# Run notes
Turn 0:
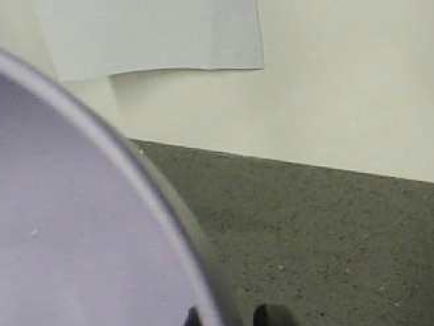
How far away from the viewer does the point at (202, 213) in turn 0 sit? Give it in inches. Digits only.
27.2

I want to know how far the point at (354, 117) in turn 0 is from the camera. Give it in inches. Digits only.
25.7

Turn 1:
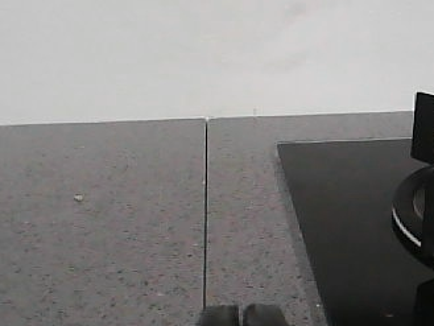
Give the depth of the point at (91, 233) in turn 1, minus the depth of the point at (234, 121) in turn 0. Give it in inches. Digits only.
-11.3

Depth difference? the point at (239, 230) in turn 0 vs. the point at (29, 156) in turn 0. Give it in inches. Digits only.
20.4

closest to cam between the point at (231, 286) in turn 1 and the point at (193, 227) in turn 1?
point at (231, 286) in turn 1

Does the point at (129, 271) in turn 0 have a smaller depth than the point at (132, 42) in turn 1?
Yes.

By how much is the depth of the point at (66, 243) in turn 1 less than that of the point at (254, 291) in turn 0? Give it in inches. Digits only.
6.6

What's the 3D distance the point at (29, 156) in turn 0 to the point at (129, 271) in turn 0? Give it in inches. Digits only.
1.3

